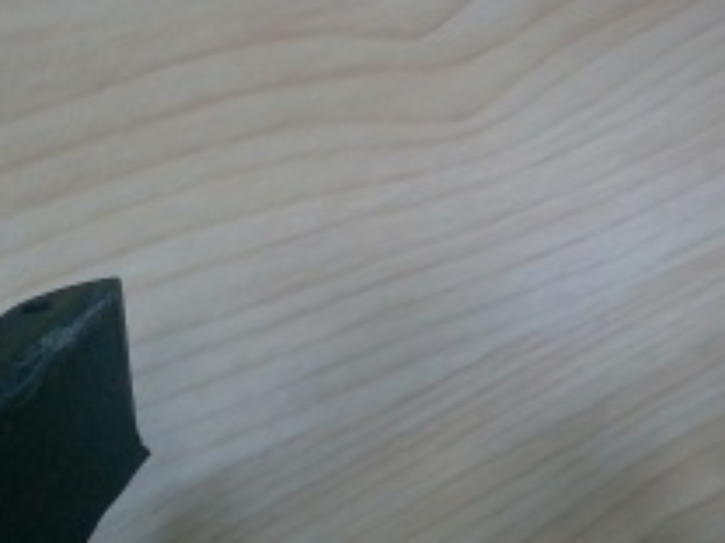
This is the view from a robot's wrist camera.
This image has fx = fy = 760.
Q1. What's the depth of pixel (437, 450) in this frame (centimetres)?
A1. 11.4 centimetres

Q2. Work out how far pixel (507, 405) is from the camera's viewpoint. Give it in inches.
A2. 4.7 inches

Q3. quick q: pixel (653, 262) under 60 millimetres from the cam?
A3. no

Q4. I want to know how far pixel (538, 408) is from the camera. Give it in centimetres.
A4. 11.8 centimetres

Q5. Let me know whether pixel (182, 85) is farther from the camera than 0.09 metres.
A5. yes

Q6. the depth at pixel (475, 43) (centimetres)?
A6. 16.1 centimetres

